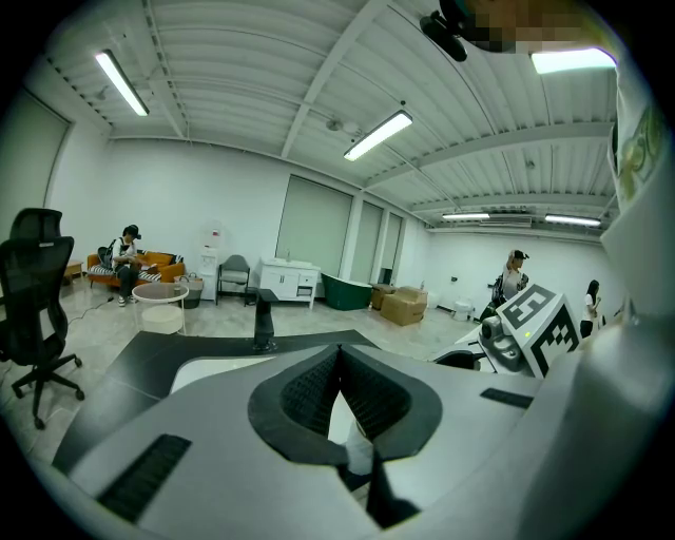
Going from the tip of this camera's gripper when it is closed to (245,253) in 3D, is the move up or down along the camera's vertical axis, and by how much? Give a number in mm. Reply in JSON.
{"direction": "up", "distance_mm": 338}

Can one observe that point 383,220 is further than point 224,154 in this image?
Yes

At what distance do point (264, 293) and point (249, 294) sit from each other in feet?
9.862

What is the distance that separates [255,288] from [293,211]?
1796mm

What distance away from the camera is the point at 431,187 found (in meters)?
3.212

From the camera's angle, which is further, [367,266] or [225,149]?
[367,266]

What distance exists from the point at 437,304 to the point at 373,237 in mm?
3137

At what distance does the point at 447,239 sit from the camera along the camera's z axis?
4846 mm

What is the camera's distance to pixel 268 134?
2.216 metres

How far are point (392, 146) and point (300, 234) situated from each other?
2.508 meters

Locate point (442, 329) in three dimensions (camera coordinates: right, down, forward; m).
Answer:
(2.366, 1.418, 3.178)

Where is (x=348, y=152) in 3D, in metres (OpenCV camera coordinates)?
(0.137, -1.788, 2.144)

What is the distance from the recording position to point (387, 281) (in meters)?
4.976

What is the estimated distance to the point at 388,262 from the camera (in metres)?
4.863

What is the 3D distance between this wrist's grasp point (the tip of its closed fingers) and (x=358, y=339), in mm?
592

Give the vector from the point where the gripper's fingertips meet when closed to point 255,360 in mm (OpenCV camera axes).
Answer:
(-249, 211, 281)

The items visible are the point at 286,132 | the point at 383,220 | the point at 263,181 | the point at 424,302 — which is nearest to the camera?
the point at 286,132

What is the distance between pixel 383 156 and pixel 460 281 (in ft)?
14.394

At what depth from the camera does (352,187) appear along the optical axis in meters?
3.833

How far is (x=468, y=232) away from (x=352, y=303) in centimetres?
438.1

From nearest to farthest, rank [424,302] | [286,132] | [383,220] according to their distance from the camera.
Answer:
[286,132] → [424,302] → [383,220]

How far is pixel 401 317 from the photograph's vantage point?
3218mm

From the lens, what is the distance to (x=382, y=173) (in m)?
3.225

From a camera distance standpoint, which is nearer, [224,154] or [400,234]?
[224,154]

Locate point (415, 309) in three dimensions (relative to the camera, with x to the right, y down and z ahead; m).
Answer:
(1.679, 0.924, 3.310)

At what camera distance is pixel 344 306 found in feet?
11.227

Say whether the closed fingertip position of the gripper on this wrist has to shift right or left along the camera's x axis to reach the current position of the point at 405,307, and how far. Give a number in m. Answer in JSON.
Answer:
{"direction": "right", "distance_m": 1.383}
